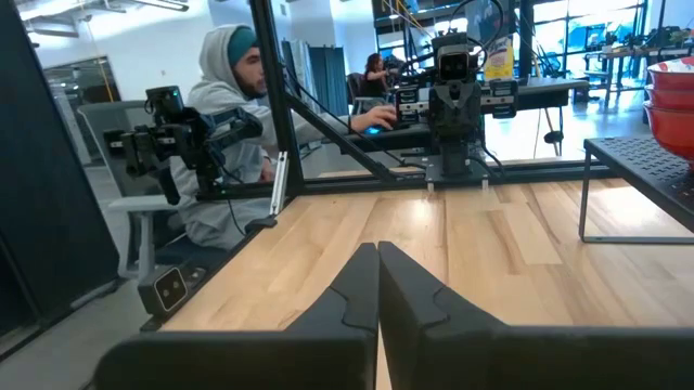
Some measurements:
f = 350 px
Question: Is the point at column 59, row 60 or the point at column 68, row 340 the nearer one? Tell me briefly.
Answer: the point at column 68, row 340

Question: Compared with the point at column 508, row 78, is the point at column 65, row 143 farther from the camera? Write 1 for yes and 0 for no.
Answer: 1

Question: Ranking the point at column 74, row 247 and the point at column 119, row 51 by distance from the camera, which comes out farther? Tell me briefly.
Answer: Probably the point at column 119, row 51.

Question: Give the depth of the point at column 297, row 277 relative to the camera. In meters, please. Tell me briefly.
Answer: Maybe 0.48 meters.

